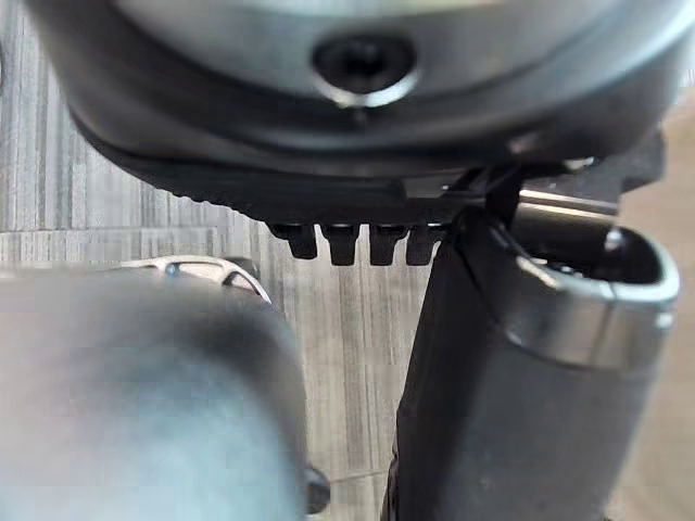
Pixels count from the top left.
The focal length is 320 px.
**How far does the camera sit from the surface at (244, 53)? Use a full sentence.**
The camera sees the surface at (244, 53) at a depth of 0.043 m.

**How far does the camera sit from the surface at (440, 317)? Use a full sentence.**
The camera sees the surface at (440, 317) at a depth of 0.061 m.

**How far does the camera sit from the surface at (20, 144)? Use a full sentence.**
The camera sees the surface at (20, 144) at a depth of 0.499 m.

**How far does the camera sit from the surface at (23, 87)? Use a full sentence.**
The camera sees the surface at (23, 87) at a depth of 0.494 m.

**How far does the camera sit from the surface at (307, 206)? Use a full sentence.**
The camera sees the surface at (307, 206) at a depth of 0.076 m.

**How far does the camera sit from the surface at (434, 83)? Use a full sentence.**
The camera sees the surface at (434, 83) at a depth of 0.045 m.

